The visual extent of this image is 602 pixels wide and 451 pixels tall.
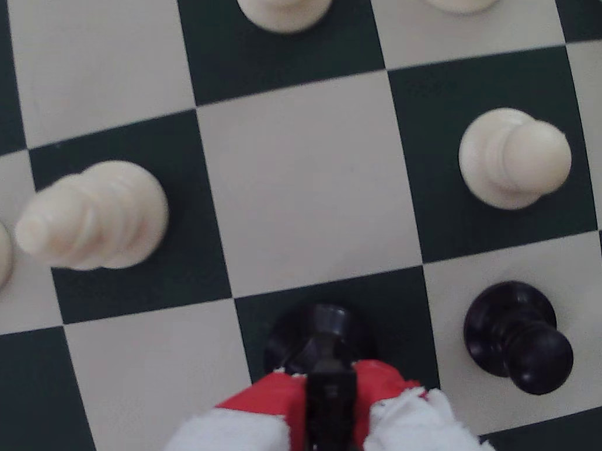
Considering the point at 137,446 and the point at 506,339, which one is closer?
the point at 506,339

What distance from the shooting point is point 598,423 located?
137mm

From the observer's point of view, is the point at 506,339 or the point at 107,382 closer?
the point at 506,339

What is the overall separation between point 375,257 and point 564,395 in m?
0.050

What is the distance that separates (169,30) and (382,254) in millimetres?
60

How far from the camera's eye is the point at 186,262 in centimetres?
13.9

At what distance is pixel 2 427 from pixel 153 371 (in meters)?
0.041

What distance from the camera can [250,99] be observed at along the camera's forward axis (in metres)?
0.135

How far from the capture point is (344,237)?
0.137 metres

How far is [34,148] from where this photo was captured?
5.46 inches

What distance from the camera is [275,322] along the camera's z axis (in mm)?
139

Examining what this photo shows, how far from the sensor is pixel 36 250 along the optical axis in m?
0.097

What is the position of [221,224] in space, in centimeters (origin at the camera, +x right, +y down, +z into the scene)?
(-1.5, 0.0, 13.8)

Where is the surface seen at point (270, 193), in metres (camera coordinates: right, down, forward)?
(-0.006, -0.006, 0.137)

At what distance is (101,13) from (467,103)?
0.074 metres

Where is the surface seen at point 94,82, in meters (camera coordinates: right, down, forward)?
(-0.041, -0.029, 0.137)

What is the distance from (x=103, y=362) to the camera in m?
0.142

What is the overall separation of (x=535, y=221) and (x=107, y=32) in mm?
92

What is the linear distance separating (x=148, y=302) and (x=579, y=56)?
0.326ft

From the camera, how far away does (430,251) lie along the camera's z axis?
136mm
